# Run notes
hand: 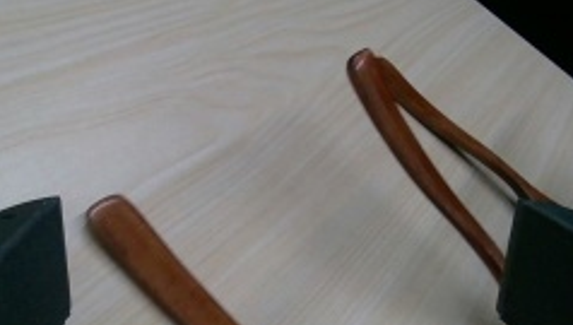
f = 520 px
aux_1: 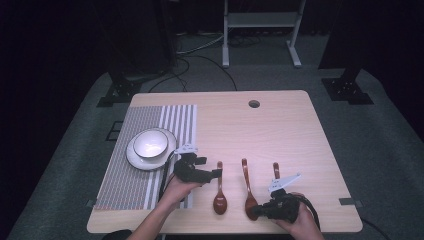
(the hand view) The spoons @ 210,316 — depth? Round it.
About 16cm.
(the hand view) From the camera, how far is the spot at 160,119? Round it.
Depth: 21cm.
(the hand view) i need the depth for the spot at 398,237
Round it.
Maybe 23cm.
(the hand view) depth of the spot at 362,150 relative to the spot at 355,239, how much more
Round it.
It's 4cm farther away.
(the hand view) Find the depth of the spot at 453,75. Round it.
It's 35cm away.
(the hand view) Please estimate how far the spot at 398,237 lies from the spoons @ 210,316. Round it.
Around 10cm.
